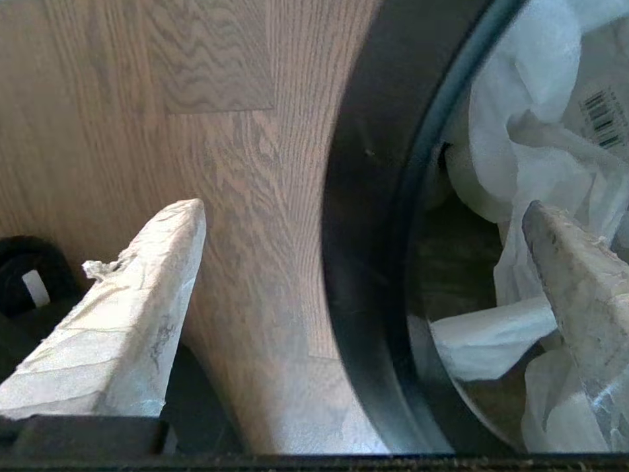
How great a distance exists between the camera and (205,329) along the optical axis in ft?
2.015

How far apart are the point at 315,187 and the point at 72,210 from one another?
0.361 m

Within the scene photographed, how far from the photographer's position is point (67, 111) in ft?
1.757

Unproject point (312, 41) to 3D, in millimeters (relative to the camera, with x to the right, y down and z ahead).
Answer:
(-2, -187, 413)

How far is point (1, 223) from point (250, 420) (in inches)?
18.91

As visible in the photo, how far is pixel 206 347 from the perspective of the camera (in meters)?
0.627

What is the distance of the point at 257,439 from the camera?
0.670 m

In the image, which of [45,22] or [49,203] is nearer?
[45,22]

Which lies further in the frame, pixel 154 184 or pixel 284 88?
pixel 154 184

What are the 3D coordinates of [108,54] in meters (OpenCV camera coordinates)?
(-0.231, -0.203, 0.486)

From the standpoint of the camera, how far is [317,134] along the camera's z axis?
17.59 inches

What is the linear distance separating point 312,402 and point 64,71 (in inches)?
20.79

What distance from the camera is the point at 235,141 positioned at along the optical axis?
47.9 cm

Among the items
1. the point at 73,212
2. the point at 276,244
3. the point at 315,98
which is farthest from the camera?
the point at 73,212

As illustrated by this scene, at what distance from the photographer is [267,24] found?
419 mm

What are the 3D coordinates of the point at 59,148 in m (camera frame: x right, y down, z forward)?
(-0.329, -0.113, 0.564)

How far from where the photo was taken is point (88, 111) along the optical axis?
0.525 m

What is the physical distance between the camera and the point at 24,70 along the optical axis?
53.1cm

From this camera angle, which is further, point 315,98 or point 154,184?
point 154,184

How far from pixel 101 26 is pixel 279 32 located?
0.210 meters

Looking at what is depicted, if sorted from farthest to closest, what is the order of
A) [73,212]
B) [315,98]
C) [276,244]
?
1. [73,212]
2. [276,244]
3. [315,98]

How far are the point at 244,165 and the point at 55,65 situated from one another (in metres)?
0.259

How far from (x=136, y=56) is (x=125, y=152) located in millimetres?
116
